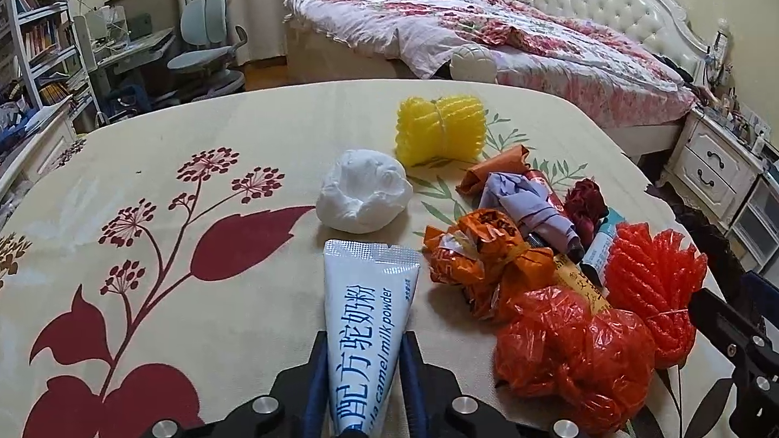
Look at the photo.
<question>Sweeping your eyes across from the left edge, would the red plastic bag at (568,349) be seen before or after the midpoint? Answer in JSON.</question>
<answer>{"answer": "after"}</answer>
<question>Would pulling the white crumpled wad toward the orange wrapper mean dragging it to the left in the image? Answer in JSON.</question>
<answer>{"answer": "no"}</answer>
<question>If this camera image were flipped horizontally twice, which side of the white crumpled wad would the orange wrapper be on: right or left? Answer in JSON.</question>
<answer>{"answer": "right"}</answer>
